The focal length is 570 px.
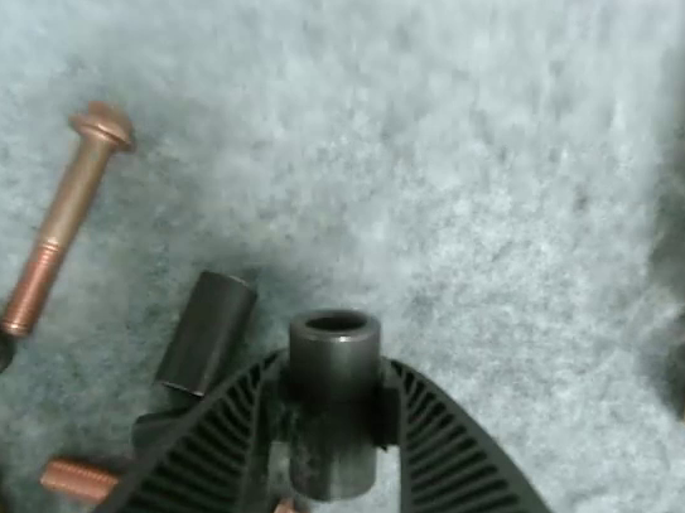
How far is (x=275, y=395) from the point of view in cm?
11.5

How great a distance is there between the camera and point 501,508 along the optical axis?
82mm

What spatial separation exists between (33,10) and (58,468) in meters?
0.155

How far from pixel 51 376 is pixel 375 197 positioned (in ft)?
0.351

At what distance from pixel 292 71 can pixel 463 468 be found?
14.4 centimetres

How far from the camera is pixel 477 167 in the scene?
7.05 inches

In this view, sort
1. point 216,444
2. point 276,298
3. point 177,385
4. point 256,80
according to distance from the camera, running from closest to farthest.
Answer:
point 216,444, point 177,385, point 276,298, point 256,80

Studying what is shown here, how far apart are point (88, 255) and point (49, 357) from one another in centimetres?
3.1

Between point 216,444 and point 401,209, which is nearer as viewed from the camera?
point 216,444

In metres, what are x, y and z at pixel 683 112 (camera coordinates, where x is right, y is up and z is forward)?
(0.111, 0.047, 0.183)

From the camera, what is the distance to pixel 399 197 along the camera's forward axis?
6.96 inches

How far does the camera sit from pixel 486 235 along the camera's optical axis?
0.564 feet

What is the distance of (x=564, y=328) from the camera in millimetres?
163

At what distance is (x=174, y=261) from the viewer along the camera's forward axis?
0.568ft

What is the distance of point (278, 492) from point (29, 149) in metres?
0.132

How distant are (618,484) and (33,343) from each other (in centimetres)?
16.8

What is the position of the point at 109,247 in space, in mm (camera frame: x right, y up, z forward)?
(-70, 3, 175)

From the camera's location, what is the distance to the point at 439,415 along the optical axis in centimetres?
10.6

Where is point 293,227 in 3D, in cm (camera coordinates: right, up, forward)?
(-1.5, 0.9, 17.5)

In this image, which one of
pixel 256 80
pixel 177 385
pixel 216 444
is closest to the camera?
pixel 216 444

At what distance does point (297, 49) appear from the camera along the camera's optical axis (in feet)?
0.640

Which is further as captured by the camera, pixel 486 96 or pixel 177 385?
pixel 486 96

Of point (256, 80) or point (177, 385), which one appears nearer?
point (177, 385)
